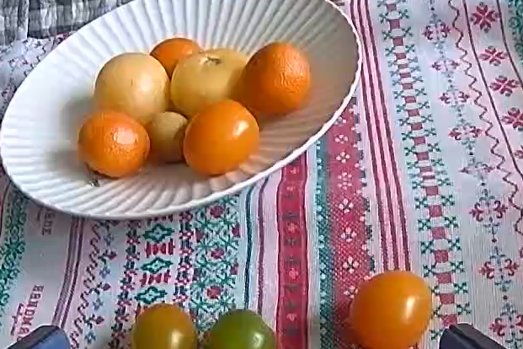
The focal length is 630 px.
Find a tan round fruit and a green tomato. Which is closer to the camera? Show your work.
Tan round fruit: at (130, 83), depth: about 33.9 cm
Green tomato: at (238, 342), depth: about 24.5 cm
Compare the depths: 24.5 < 33.9
Closer: green tomato
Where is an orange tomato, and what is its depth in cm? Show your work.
Pixel: (224, 133)
Edge pixels: (190, 167), (248, 110)
Size in pixels = sqrt((248 - 190)^2 + (167 - 110)^2) = 81 px
Physical size: about 3.9 cm
Depth = focal length * physical size / size in pixels = 630 * 3.9 / 81 = 30.3 cm
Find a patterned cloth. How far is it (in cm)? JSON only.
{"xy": [462, 167], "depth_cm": 30.5}
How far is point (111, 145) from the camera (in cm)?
31.2
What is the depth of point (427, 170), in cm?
30.8
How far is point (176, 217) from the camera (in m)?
0.317
